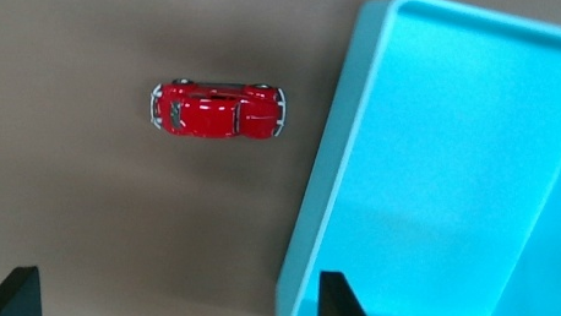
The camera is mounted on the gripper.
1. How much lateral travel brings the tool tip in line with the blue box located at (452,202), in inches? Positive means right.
9.2
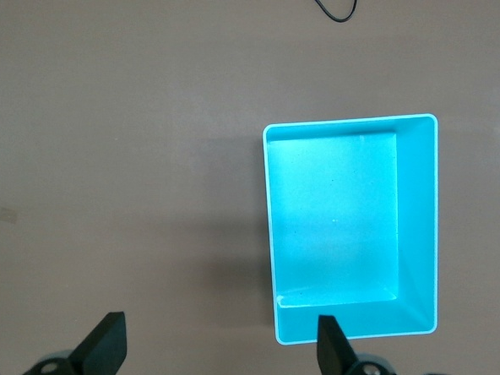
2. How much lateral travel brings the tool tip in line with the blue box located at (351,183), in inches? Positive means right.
7.6
